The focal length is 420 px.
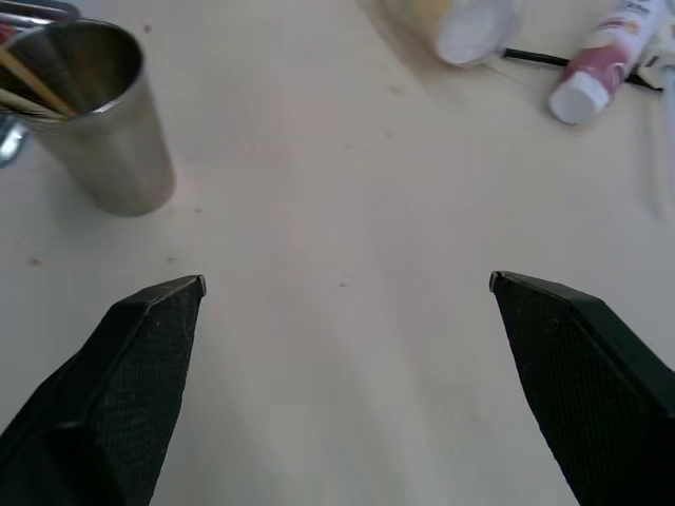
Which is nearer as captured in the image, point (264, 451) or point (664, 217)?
point (264, 451)

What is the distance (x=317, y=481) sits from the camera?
0.181 metres

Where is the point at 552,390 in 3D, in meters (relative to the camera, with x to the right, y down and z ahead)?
(0.041, 0.026, 0.076)

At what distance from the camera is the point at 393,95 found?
316 millimetres

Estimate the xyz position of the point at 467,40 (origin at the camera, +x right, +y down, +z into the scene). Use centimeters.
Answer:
(9.6, -14.6, 28.7)

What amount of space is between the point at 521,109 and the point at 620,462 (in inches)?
12.24

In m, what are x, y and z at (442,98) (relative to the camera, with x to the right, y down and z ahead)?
(0.086, -0.117, 0.318)

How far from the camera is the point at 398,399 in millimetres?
199

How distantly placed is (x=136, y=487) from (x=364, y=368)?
0.152 meters

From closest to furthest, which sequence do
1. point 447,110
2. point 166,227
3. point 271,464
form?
point 271,464 < point 166,227 < point 447,110

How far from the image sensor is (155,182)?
0.767 feet

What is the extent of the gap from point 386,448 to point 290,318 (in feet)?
0.256

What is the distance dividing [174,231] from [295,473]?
0.487 ft

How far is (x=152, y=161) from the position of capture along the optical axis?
22.1 cm

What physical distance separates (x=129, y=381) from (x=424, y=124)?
28.2cm

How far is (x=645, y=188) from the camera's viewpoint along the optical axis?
0.287 m

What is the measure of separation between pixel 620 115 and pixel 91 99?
0.368 m

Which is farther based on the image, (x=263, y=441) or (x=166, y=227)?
(x=166, y=227)

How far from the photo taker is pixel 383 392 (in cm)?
20.1

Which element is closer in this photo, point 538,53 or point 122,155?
point 122,155

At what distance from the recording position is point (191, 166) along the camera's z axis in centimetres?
26.6

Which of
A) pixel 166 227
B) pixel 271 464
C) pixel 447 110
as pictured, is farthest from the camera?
pixel 447 110

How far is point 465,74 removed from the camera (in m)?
0.332
